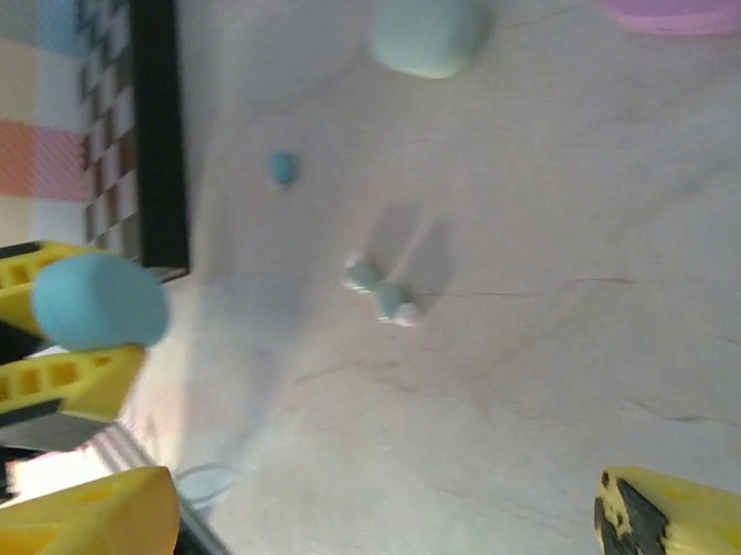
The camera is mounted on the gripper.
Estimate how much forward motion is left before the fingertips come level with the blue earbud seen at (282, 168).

11.4 in

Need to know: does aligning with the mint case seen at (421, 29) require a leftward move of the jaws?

no

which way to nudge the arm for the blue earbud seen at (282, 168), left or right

left

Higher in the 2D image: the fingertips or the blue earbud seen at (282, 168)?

the blue earbud seen at (282, 168)

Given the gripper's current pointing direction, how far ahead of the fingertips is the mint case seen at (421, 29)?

8.1 in

